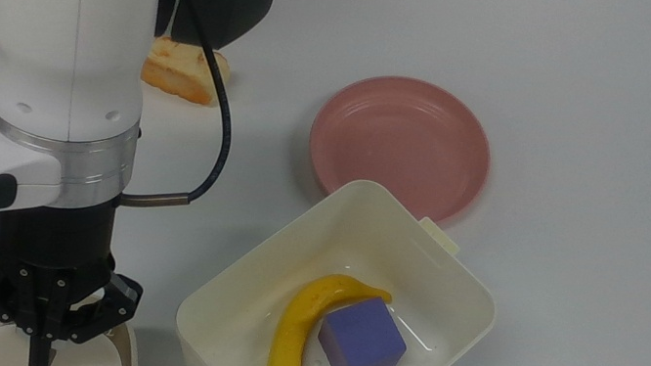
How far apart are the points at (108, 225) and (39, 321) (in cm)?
11.3
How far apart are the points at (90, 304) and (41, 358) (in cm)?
5.8
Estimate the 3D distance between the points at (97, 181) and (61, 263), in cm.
6.9
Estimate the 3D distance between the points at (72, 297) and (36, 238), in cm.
7.5
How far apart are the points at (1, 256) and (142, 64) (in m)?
0.179
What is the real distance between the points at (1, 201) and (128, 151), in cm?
7.7
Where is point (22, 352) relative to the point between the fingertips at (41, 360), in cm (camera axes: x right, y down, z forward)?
-1.1, -0.7, -1.3
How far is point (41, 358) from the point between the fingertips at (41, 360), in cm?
1.9
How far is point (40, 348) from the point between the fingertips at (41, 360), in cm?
2.9
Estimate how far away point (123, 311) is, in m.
0.579
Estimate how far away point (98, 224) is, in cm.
52.6
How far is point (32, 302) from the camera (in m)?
0.585
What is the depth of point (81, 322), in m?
0.600
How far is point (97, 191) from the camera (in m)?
0.493
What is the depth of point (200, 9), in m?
0.508
